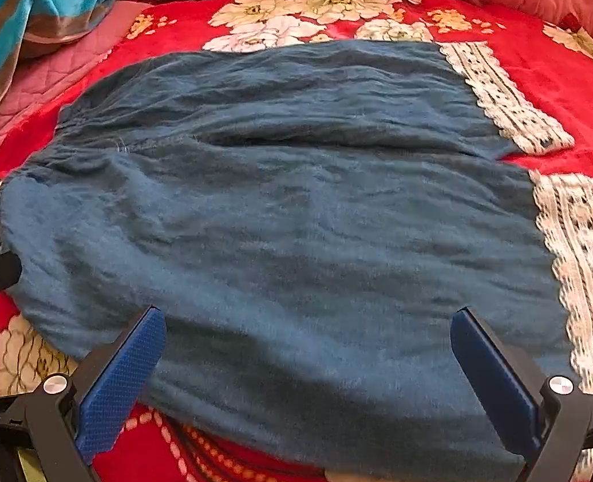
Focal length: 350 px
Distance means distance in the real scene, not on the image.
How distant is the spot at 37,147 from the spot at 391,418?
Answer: Roughly 17.9 inches.
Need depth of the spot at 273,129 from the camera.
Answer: Roughly 9.7 inches.
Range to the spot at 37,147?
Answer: Around 13.3 inches.
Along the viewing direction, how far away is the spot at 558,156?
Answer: It's roughly 8.7 inches from the lens.
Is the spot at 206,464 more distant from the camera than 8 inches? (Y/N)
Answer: N
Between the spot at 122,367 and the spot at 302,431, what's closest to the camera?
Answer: That's the spot at 122,367.
